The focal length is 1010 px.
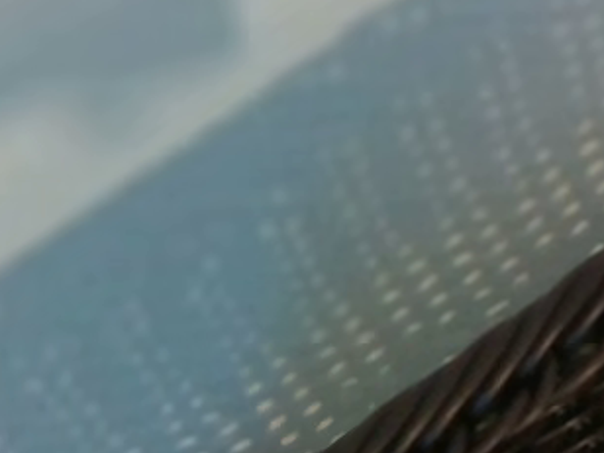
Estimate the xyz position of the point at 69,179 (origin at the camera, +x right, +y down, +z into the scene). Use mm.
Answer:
(-56, -11, 244)

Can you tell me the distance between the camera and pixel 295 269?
0.255m

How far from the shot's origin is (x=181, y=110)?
250 mm

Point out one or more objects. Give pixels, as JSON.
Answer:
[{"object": "basket", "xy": [463, 430]}]

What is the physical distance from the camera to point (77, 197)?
24.4 cm

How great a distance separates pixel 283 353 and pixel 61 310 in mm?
55

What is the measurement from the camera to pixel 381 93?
25.3 centimetres

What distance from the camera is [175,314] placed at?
244mm

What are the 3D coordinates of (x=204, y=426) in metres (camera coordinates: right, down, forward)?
(-0.024, 0.049, 0.245)

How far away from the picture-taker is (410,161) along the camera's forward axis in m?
0.252

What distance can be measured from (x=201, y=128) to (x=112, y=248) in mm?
37

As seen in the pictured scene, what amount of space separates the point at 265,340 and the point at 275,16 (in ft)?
0.256

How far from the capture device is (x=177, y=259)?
0.244 meters

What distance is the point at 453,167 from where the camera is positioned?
0.253m

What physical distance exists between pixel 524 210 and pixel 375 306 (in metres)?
0.044
